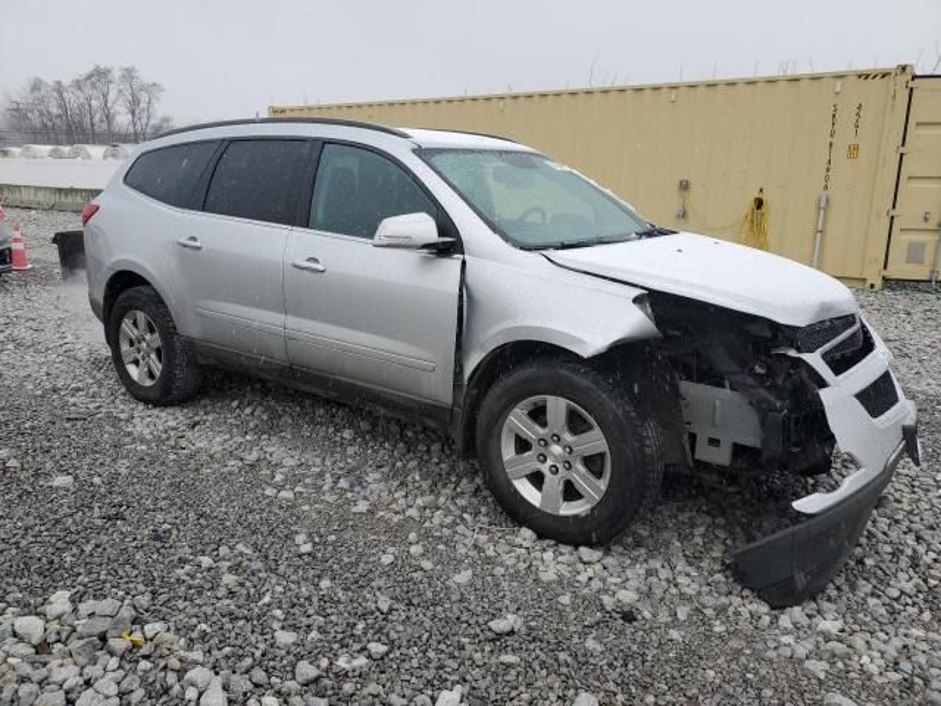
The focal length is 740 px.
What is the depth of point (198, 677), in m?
2.35
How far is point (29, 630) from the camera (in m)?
2.54
